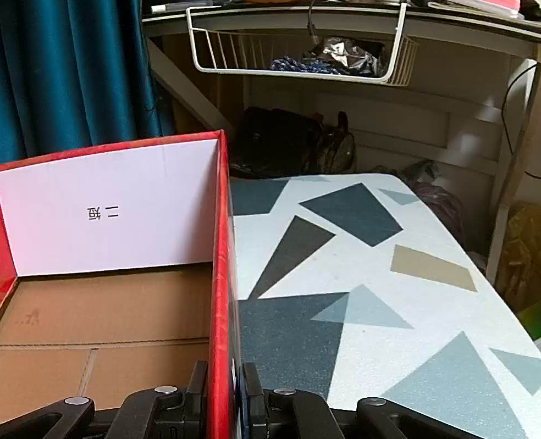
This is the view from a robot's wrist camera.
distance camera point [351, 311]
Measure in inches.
About 13.2 inches
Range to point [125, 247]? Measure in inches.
About 14.1 inches
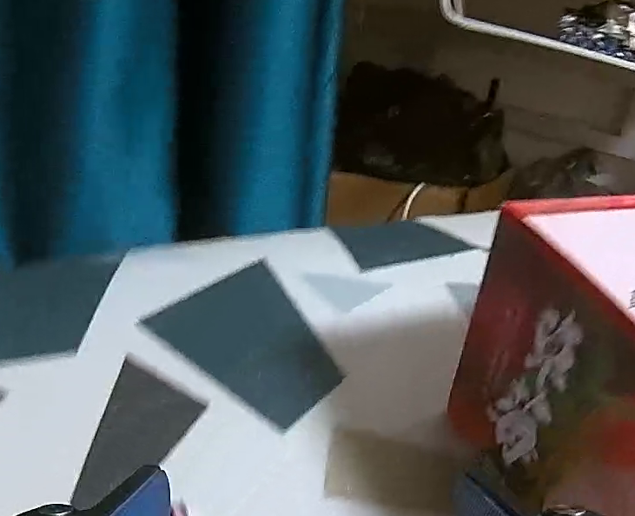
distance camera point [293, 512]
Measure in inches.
About 11.2 inches
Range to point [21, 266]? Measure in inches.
About 18.4 inches
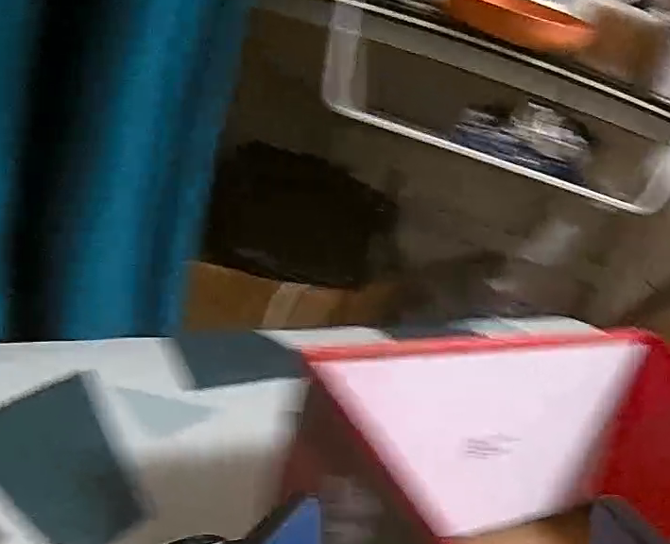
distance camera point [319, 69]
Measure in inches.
About 47.1 inches
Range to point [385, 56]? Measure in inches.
About 28.9 inches
